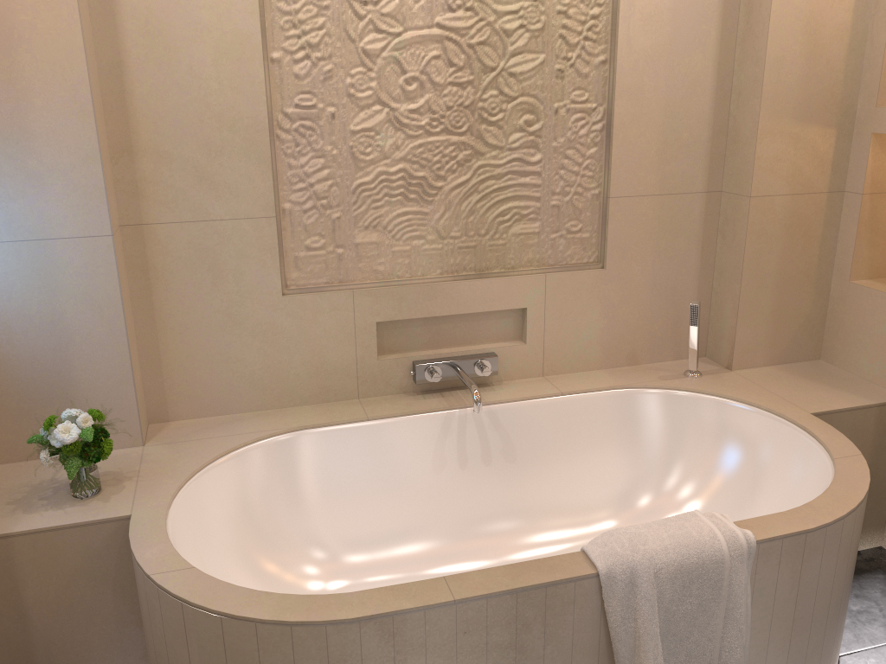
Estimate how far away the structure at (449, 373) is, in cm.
241.3
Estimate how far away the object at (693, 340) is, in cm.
256.2
